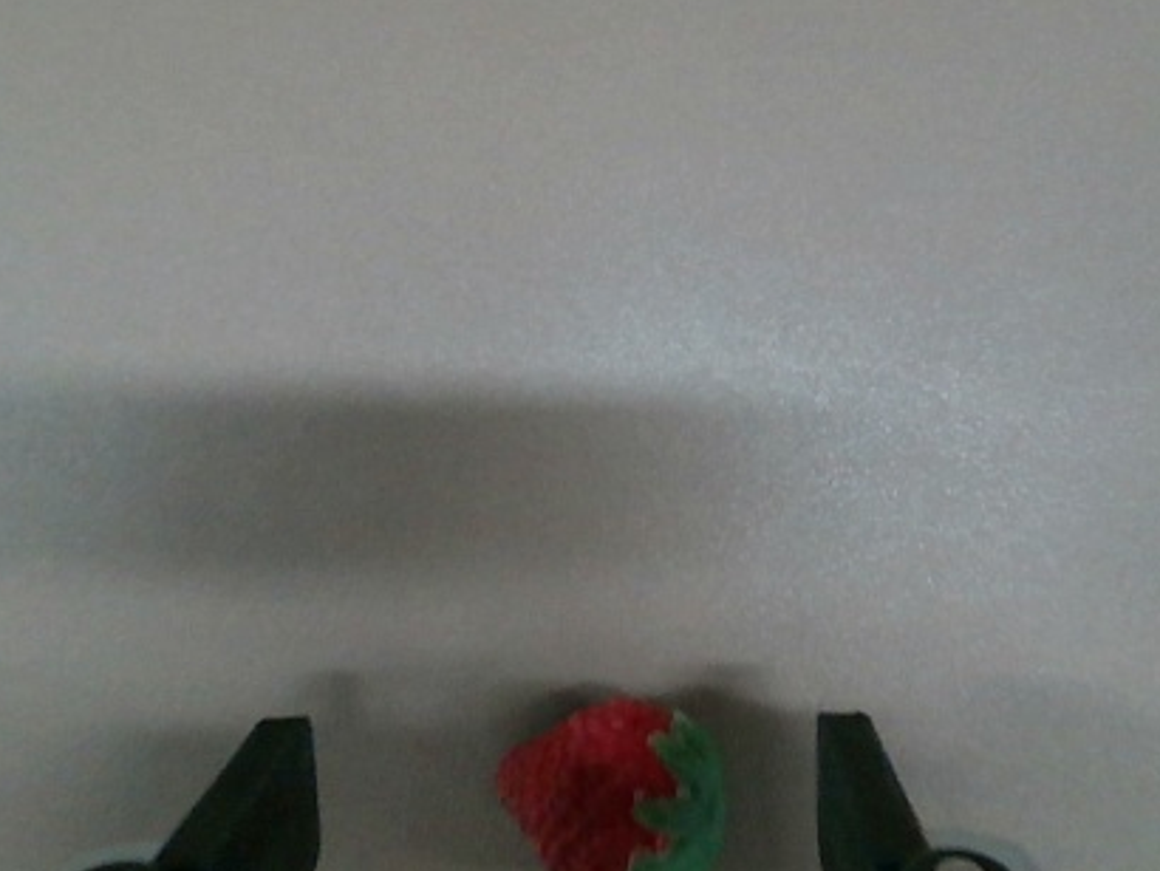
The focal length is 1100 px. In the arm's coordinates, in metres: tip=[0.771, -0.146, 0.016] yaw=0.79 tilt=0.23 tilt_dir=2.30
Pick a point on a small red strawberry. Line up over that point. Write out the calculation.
Small red strawberry: pixel (612, 796)
Where the gripper would land: (572, 726)
Offset right in the picture ~ 0.006 m
Offset up in the picture ~ -0.009 m
Picture right, in the arm's axes = (cos(yaw), sin(yaw)) = (cos(0.79), sin(0.79)) = (0.704, 0.710)
Picture up, in the arm's axes = (-sin(yaw), cos(yaw)) = (-0.710, 0.704)
Move = offset right * picture right + offset up * picture up = 0.006 * (0.704, 0.710) + (-0.009) * (-0.710, 0.704) = (0.011, -0.002) m
Target = tip + move = (0.771, -0.146) + (0.011, -0.002) = (0.782, -0.148) m
Distance to move = sqrt(0.011**2 + (-0.002)**2) = 0.011 m
Lined up to begin with (within 0.02 m)? 0.011 < 0.02, so yes
